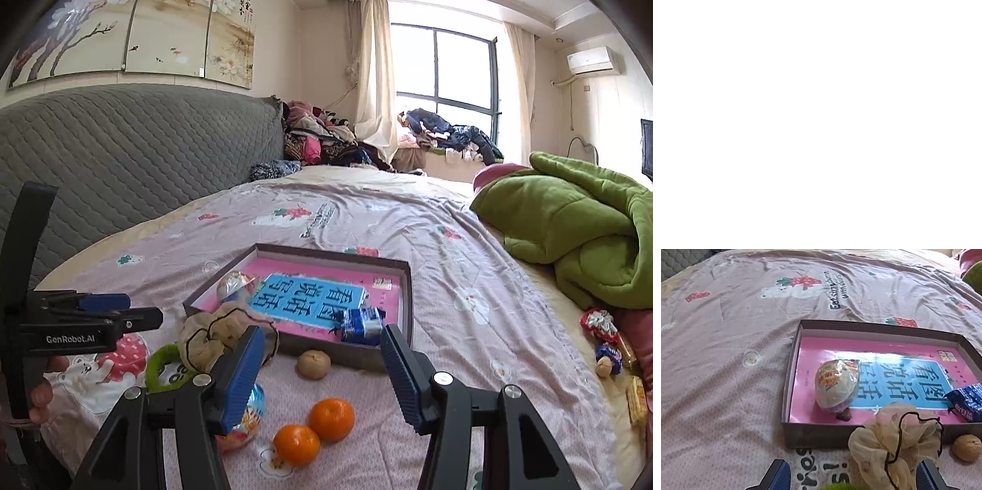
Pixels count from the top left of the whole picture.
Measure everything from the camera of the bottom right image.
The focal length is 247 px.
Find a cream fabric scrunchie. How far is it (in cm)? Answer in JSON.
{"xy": [887, 445], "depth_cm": 18.9}
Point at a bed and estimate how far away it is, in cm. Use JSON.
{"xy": [680, 374], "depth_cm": 28.1}
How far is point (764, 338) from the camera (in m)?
0.362
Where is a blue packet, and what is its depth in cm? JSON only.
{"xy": [975, 401], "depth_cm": 28.8}
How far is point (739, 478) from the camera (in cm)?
20.2
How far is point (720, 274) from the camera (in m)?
0.571
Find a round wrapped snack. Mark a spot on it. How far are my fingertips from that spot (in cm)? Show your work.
Where the fingertips would meet: at (855, 464), depth ≈ 13.1 cm
Round wrapped snack: at (838, 384), depth ≈ 24.6 cm
Forward = object depth - fingertip depth = 24.6 - 13.1 = 11.5 cm
Right of the fingertips ≈ -1.7 cm
Down from the fingertips ≈ -5.0 cm
Distance = sqrt(forward^2 + right^2 + down^2) = sqrt(11.5^2 + (-1.7)^2 + (-5.0)^2) = 12.7 cm
